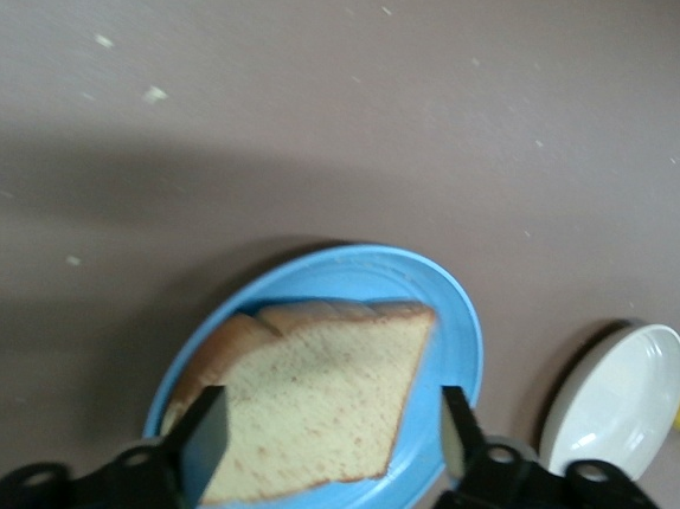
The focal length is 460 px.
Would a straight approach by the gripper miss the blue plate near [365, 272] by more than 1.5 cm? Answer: yes
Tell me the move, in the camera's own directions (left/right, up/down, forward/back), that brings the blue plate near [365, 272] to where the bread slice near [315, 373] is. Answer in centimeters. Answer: 2.6 cm left / 5.0 cm down / 1.5 cm back
